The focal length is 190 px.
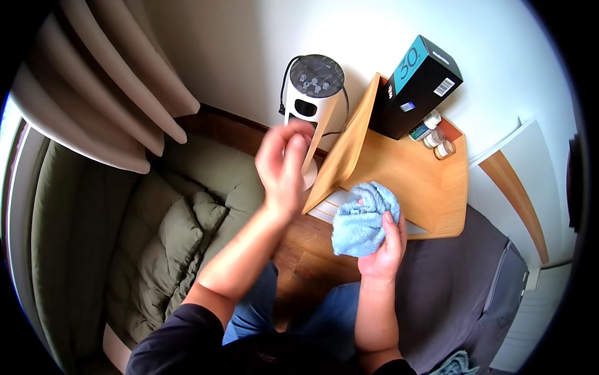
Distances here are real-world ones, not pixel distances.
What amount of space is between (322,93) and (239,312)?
1.659 ft

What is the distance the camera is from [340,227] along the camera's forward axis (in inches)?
11.09

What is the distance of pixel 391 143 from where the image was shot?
17.16 inches

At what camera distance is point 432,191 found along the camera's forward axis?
0.401 metres

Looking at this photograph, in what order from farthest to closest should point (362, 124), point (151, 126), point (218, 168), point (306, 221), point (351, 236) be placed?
point (306, 221) > point (218, 168) > point (151, 126) > point (362, 124) > point (351, 236)

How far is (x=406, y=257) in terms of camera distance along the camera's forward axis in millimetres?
460

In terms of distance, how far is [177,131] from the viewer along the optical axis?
1.744 feet

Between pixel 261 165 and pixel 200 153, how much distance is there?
61.3cm

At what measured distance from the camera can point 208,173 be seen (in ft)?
2.317

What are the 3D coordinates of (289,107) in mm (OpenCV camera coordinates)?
(-1, -191, 456)

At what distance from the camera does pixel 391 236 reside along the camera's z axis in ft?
0.802

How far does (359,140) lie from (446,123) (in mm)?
328

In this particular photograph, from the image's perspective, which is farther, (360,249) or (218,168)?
(218,168)

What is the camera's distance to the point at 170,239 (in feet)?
1.875

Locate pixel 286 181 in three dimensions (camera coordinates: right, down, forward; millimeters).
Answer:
(-4, -2, 242)

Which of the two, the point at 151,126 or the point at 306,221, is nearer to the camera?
the point at 151,126

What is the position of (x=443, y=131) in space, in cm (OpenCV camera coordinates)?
(43.2, -14.7, 39.9)

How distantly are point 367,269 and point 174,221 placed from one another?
0.632 metres

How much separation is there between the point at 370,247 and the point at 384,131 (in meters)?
0.294

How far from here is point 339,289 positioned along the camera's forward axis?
514 mm

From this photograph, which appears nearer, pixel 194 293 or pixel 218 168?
pixel 194 293

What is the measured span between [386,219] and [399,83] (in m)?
0.261

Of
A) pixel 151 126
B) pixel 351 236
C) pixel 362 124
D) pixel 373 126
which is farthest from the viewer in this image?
pixel 151 126
